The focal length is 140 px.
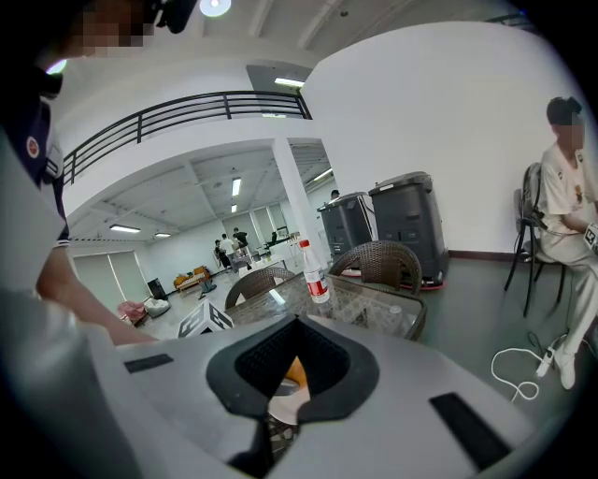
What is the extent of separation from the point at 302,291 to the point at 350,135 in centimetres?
221.7

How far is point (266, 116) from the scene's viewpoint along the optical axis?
1.94m

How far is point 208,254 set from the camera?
4.93 m

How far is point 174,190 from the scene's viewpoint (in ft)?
7.05

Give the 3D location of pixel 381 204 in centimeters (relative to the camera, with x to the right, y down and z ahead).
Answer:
(74.9, -34.9, 115.4)

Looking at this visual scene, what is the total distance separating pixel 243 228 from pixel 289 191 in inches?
137.35

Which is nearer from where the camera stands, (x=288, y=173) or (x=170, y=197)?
(x=288, y=173)

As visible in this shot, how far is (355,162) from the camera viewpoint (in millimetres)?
1830

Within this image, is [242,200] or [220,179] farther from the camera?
[242,200]

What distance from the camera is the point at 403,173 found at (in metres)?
1.35

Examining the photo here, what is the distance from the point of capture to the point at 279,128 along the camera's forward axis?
183.6cm

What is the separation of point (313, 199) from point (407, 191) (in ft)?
15.33

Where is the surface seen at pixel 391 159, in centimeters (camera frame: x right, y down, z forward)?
(111.9, -101.7, 139.7)

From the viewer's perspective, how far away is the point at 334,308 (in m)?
0.43

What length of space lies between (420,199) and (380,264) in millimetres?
650

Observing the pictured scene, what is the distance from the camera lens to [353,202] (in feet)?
5.12

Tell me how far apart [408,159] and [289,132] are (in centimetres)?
176.1

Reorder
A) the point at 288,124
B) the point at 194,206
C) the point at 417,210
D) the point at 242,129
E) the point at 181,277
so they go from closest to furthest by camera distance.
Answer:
the point at 417,210 → the point at 242,129 → the point at 288,124 → the point at 194,206 → the point at 181,277

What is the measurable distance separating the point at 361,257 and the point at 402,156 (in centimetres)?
141.8

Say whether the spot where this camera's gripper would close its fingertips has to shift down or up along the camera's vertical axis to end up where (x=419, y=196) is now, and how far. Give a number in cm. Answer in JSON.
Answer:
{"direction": "up", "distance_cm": 40.5}

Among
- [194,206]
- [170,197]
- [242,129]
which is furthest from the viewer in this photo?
[194,206]

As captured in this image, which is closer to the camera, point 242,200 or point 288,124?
point 288,124

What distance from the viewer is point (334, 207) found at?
1620mm

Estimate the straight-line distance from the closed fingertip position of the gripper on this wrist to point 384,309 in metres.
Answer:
0.36

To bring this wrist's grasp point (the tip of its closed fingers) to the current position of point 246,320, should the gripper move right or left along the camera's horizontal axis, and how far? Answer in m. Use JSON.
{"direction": "left", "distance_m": 0.195}

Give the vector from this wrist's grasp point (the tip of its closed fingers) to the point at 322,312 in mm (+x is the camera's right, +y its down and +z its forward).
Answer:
(84, 173, 326)

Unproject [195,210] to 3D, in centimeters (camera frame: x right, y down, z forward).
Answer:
(-317.9, -98.1, 372.0)
